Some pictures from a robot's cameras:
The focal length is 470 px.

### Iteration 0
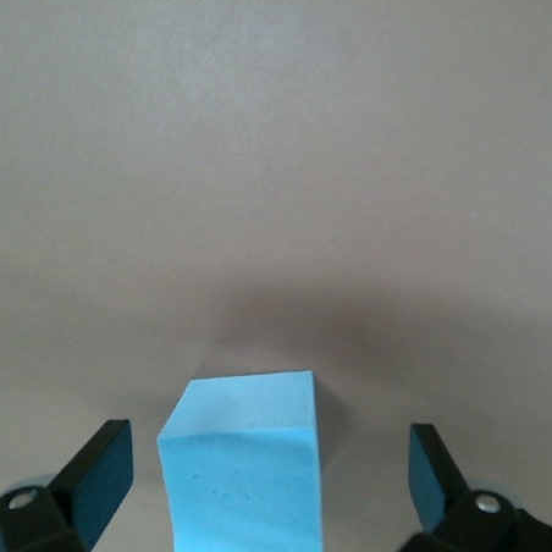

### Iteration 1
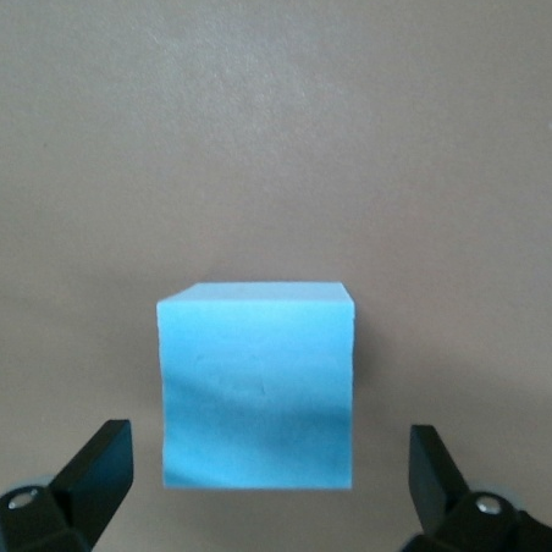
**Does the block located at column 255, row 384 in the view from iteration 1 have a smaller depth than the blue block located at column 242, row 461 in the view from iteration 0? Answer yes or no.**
Yes

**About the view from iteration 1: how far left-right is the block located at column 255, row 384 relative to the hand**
0.5cm to the left

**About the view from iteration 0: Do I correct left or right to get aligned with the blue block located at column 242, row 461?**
Left

